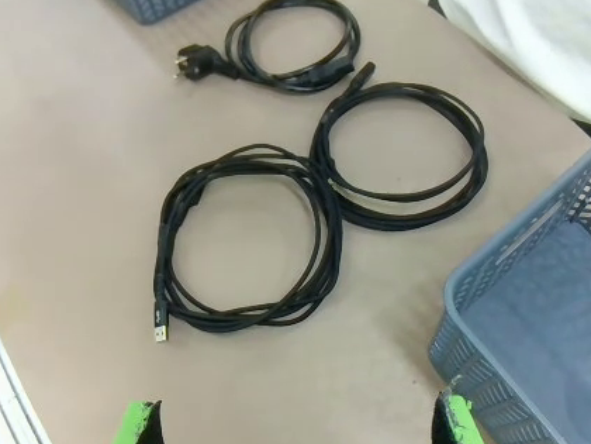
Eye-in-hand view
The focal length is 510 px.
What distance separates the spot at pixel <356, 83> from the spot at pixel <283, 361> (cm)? 28.6
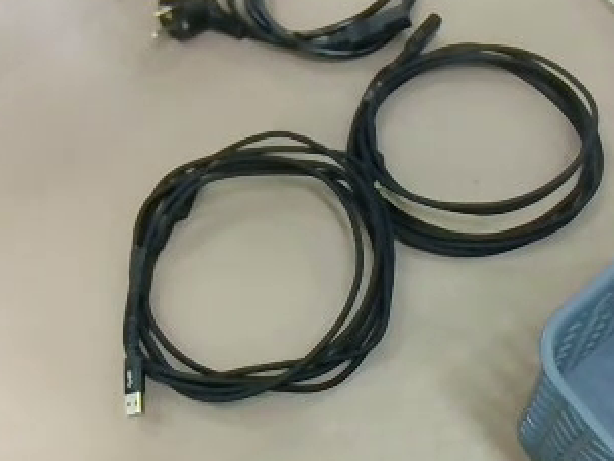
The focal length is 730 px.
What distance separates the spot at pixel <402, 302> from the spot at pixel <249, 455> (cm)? 12.7
